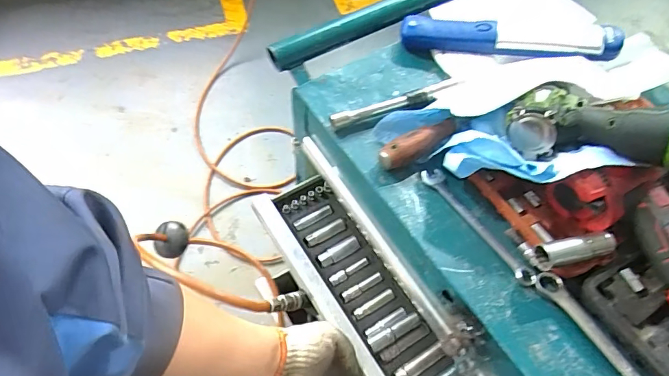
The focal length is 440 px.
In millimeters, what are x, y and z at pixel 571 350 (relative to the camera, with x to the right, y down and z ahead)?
(226, 155, 423)

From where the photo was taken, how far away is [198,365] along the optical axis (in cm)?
39.8

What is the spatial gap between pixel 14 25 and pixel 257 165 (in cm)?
109.0

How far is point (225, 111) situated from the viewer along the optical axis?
5.394 ft

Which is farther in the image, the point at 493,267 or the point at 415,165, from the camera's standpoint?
the point at 415,165

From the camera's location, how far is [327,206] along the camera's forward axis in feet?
2.226

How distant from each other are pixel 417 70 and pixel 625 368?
0.402 m

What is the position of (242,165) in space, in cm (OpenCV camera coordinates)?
(-32.2, -8.1, 156.0)

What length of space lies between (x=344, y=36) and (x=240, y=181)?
3.268ft

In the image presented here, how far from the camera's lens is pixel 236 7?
5.543 ft

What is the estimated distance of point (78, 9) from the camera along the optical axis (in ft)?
5.594

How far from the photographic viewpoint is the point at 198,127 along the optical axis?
161.6 centimetres

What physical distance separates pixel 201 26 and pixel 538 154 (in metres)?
1.545

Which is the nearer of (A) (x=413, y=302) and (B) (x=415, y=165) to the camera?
(B) (x=415, y=165)

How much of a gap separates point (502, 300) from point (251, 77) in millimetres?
1401

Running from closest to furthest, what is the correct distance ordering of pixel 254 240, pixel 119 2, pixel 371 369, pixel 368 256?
pixel 371 369, pixel 368 256, pixel 254 240, pixel 119 2

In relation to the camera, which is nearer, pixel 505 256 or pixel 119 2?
pixel 505 256

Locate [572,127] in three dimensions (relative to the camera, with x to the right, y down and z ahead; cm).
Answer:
(23.3, -6.0, 43.5)

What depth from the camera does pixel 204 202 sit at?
1522 mm

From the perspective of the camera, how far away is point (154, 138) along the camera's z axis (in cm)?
161.9

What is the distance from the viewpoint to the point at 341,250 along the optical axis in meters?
0.648

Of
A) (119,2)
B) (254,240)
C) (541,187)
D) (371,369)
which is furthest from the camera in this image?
(119,2)

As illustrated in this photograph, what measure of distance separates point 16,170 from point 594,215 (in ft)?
1.551
